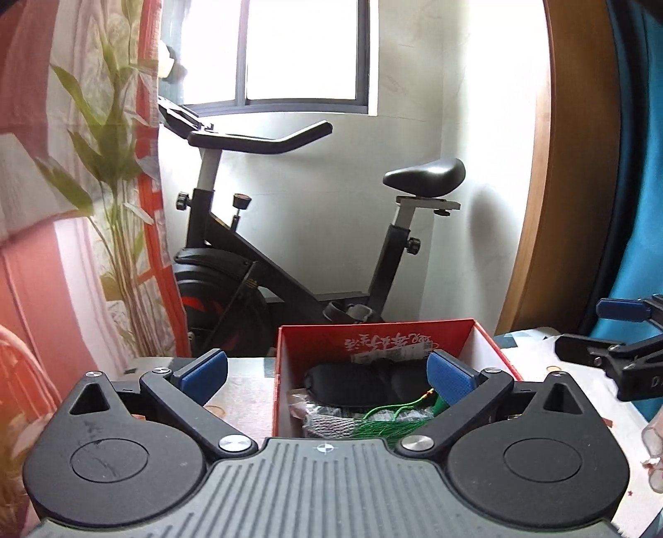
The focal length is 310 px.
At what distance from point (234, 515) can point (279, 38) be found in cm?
139.0

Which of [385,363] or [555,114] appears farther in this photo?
[555,114]

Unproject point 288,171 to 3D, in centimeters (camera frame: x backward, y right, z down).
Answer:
(-107.0, -14.1, -39.1)

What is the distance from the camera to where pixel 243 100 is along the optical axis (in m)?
1.052

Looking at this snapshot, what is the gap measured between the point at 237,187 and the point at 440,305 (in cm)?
90.5

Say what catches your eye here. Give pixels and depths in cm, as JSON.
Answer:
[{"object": "exercise bike", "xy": [265, 267], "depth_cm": 90.6}, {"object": "table", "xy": [245, 385], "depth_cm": 49.1}]

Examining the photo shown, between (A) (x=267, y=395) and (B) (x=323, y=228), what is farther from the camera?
(B) (x=323, y=228)

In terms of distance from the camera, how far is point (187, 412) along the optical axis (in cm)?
6.7

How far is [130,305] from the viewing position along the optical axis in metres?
0.532

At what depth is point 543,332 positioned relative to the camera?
24.85 inches

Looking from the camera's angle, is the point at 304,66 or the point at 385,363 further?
the point at 304,66

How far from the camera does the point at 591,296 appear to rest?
2.206ft

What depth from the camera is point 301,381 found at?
0.467m

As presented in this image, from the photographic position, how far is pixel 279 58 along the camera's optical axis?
1.012 metres

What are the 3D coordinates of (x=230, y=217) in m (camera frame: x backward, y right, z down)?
(-1.112, -0.364, -0.231)

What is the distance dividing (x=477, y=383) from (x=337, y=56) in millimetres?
1339

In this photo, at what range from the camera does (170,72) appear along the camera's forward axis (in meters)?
0.977

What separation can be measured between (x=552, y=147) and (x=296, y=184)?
2.781ft
